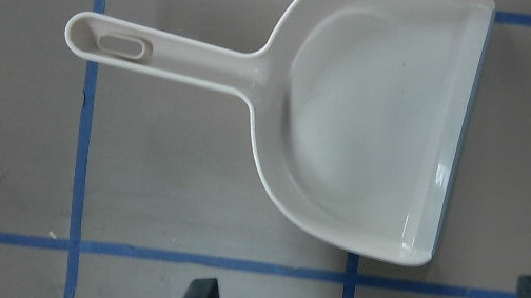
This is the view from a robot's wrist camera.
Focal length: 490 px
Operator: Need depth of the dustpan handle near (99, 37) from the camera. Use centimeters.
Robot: 34.3
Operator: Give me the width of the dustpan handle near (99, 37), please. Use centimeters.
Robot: 3.0
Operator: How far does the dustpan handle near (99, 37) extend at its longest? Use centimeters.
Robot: 13.7
